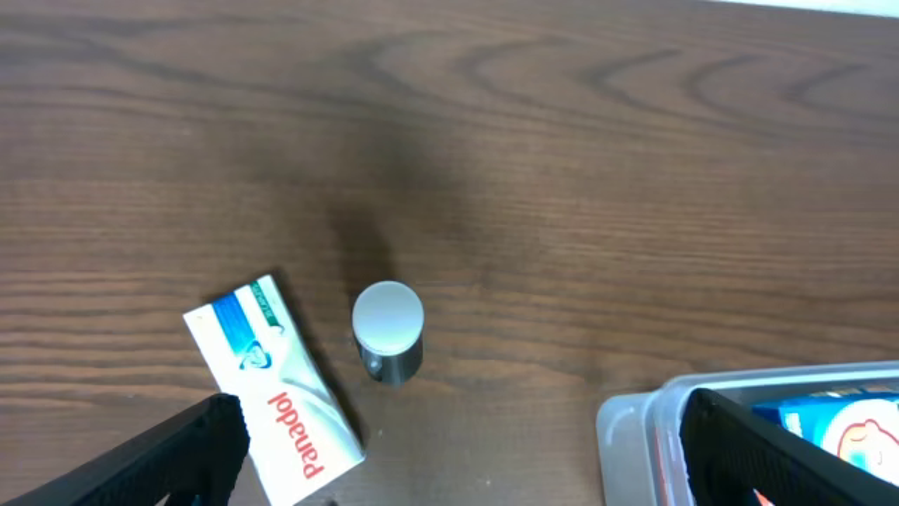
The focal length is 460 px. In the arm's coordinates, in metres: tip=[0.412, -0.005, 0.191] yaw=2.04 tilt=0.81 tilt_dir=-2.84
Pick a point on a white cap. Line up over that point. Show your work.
White cap: pixel (388, 309)
Going straight down, the gripper lands at: (396, 415)
Offset right in the picture ~ -0.011 m
Offset up in the picture ~ 0.040 m
Picture right, in the arm's axes = (cos(yaw), sin(yaw)) = (cos(2.04), sin(2.04)) = (-0.452, 0.892)
Picture up, in the arm's axes = (-sin(yaw), cos(yaw)) = (-0.892, -0.452)
Move = offset right * picture right + offset up * picture up = -0.011 * (-0.452, 0.892) + 0.040 * (-0.892, -0.452) = (-0.031, -0.028) m
New position = tip + move = (0.412, -0.005) + (-0.031, -0.028) = (0.381, -0.033) m
Distance to move = sqrt((-0.031)**2 + (-0.028)**2) = 0.042 m
Lined up to begin with (within 0.02 m)? 0.042 >= 0.02, so no
